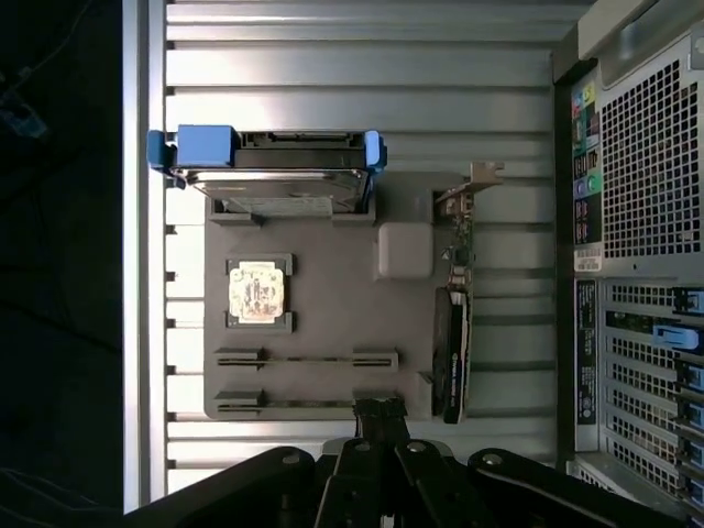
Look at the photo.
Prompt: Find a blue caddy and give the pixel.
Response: (276, 175)

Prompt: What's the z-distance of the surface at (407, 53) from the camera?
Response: 373 millimeters

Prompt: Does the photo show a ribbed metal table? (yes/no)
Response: Yes

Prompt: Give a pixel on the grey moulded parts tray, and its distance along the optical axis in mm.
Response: (331, 297), 360 millimeters

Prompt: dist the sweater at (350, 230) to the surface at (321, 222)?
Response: No sweater in this image

